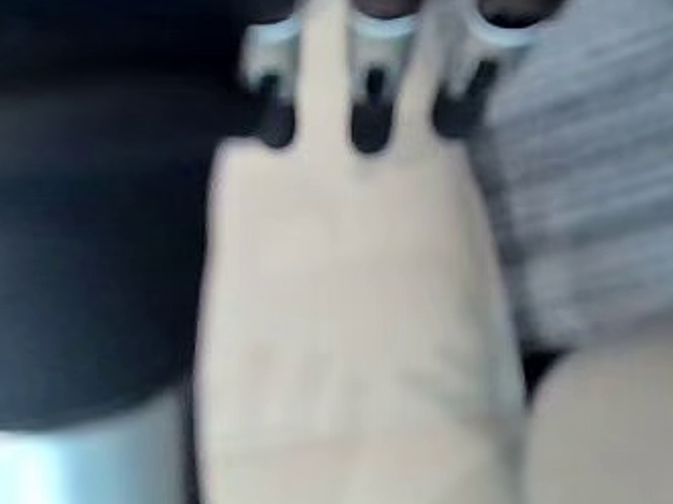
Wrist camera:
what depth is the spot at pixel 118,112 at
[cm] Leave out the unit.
4.2
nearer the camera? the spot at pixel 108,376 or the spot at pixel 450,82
spot at pixel 108,376
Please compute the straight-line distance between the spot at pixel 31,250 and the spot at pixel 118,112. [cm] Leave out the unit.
1.2
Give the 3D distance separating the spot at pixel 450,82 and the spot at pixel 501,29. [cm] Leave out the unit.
2.0
